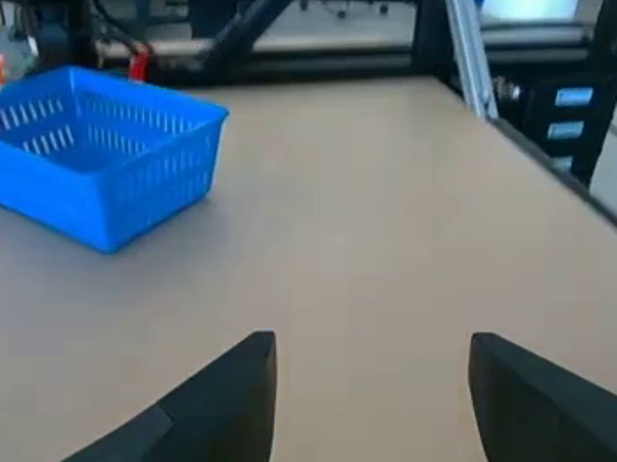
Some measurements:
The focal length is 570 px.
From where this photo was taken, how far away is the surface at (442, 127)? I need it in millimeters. Around 520 mm
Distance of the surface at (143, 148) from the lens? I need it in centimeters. Around 43.5 cm
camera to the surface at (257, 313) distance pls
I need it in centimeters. Around 30.9 cm
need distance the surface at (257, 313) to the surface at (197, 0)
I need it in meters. Around 0.727 m
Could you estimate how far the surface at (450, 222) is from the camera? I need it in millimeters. Around 383 mm
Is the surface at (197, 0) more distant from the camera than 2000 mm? Nope
